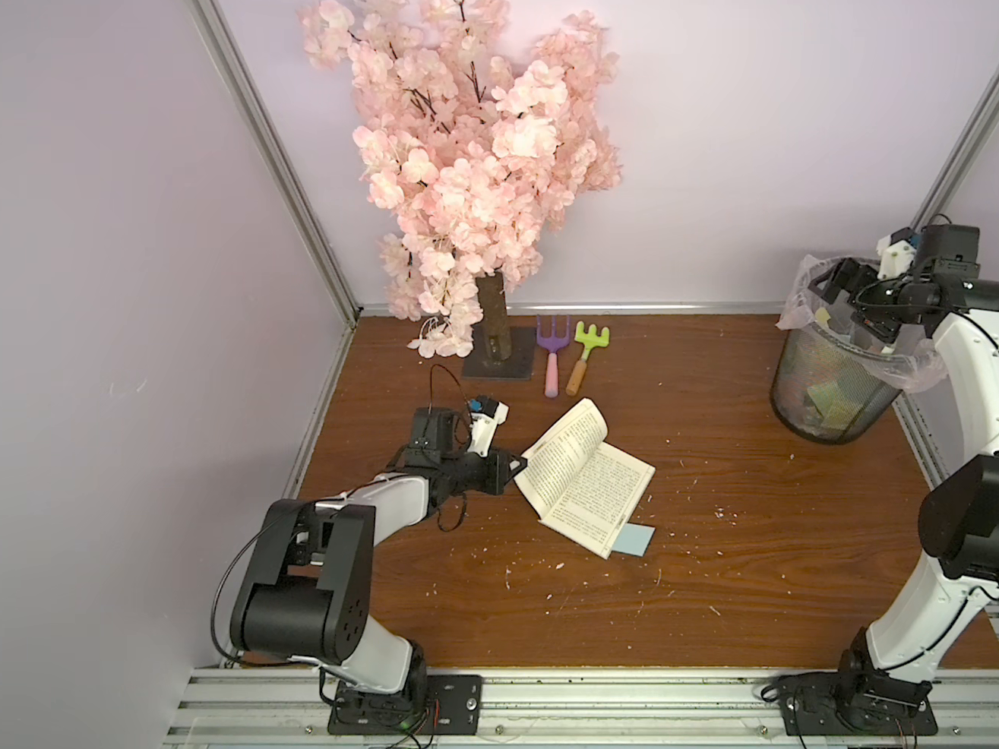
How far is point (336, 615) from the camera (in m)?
0.449
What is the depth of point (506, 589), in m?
0.853
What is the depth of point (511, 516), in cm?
93.1
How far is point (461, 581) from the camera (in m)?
0.865
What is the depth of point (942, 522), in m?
0.517
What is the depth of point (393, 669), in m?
0.628
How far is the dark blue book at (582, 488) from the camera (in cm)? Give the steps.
Edges: (540, 524), (624, 453)
True size: about 19.2 cm
Apparent size = sqrt((624 - 540)^2 + (524 - 453)^2) = 110 px
Focal length: about 550 px
Distance from the camera = focal length * true size / apparent size = 550 * 19.2 / 110 = 96.0 cm
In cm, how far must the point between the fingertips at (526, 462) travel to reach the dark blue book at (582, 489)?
10.9
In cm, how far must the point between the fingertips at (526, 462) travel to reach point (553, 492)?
6.9
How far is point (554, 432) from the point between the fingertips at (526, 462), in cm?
7.0
